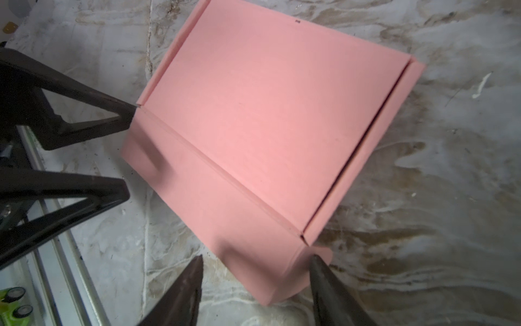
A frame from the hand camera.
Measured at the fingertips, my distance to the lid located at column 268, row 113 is 7.8 cm.
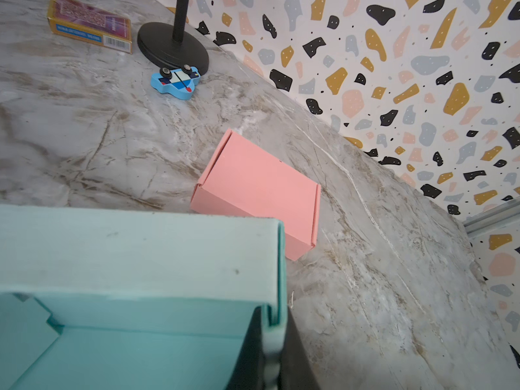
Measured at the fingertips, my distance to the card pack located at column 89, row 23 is 42.1 cm.
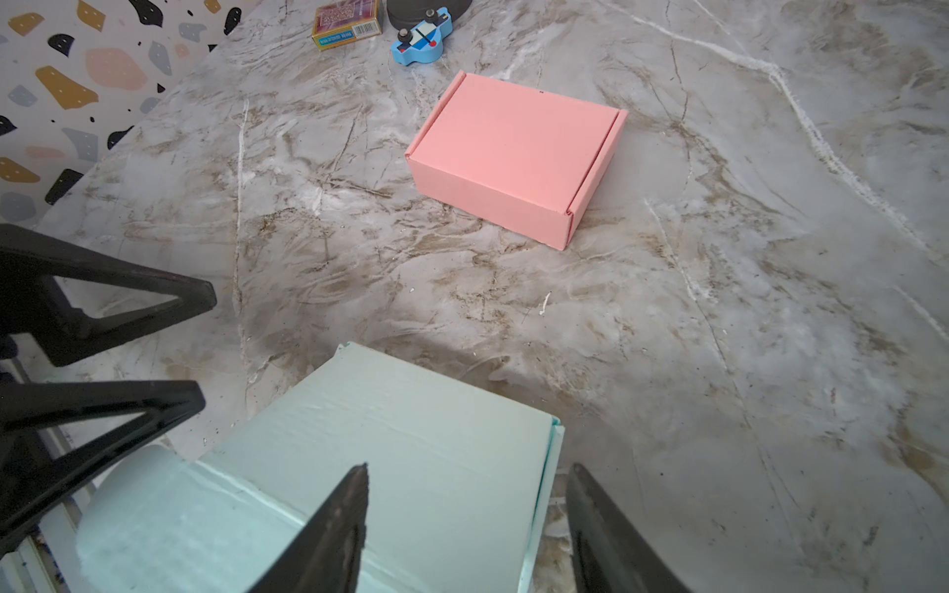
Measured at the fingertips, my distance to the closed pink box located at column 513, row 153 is 23.1 cm.
